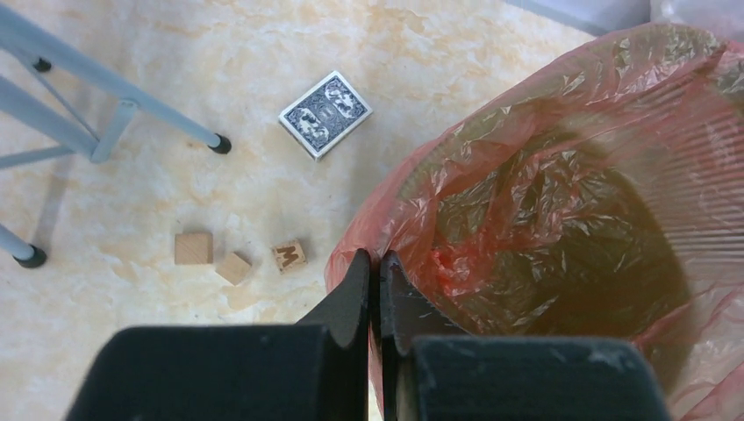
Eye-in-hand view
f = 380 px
> where is the playing card relative to the camera? answer as x, y, z in inches, using x right, y up, z forward.
[-2.2, 4.5, 17.0]
